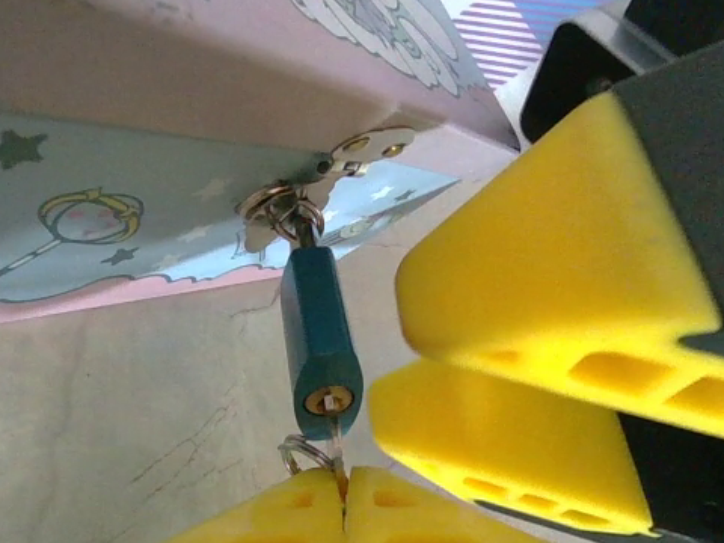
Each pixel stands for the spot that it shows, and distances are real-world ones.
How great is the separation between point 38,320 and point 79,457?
0.088ft

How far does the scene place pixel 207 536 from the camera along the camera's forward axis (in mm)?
69

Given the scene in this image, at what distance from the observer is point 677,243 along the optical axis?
0.065m

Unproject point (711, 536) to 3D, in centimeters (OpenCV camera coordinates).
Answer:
(7.2, 5.5, 12.4)

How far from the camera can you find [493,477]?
0.407 ft

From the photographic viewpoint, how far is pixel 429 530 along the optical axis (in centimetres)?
7.1

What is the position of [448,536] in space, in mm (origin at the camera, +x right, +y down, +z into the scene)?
(10, 32, 71)

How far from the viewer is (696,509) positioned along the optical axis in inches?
4.98

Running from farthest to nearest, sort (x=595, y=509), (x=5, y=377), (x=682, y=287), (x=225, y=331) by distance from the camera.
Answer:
(x=225, y=331)
(x=595, y=509)
(x=5, y=377)
(x=682, y=287)

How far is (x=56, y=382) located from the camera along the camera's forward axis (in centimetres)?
10.6

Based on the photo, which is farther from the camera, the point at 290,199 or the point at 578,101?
the point at 578,101

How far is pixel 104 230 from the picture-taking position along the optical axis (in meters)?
0.086

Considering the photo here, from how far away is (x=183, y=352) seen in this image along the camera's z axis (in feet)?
0.439

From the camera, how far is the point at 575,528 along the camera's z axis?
136mm

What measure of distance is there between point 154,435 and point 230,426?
0.069 feet

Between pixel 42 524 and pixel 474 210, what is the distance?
0.084 m

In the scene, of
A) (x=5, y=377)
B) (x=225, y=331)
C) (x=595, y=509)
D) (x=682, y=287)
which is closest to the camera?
(x=682, y=287)

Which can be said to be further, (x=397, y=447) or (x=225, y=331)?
(x=225, y=331)

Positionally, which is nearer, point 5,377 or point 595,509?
point 5,377

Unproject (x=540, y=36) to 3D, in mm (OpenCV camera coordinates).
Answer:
(181, -238, 609)

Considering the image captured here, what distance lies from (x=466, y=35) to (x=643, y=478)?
0.591 m

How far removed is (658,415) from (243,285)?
0.111 m
